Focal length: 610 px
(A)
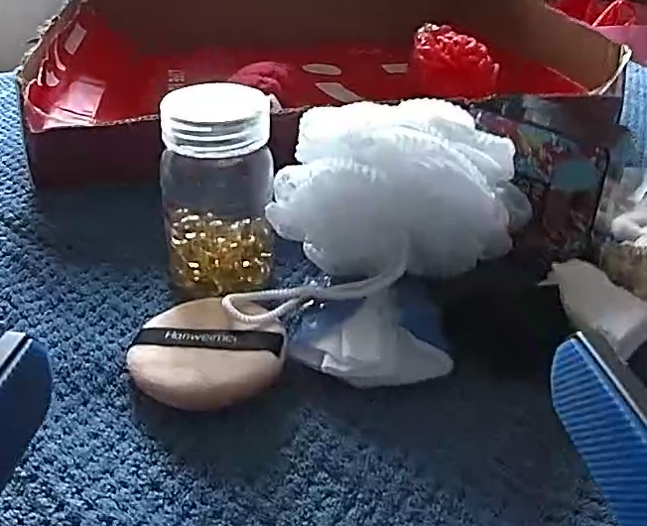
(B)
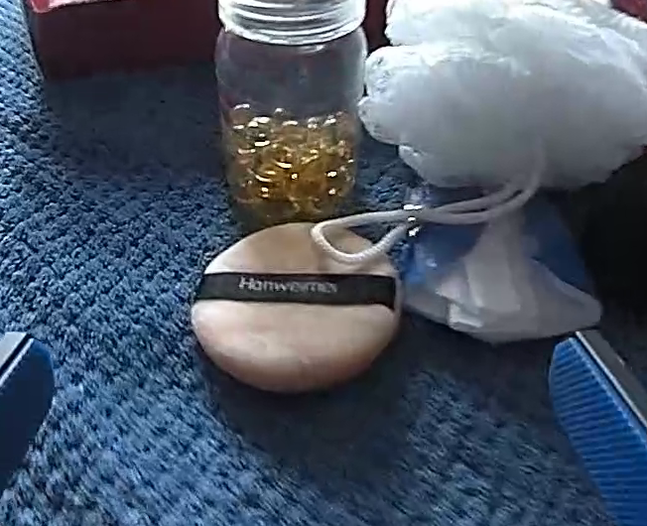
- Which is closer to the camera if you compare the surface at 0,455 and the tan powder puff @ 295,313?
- The surface at 0,455.
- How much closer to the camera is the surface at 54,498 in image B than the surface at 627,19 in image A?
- 78.0 cm.
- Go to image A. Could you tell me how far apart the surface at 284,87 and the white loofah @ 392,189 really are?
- 19.1 cm.
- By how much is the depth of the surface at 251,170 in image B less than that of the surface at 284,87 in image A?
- 18.7 cm.
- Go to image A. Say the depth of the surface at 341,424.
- 19.2 cm.
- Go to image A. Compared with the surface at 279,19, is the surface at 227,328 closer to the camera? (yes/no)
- Yes.
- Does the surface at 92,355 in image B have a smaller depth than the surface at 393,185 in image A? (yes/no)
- Yes.
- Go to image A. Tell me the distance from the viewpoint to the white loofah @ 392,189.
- 20.4 cm.
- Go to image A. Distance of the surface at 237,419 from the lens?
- 19.1 cm.
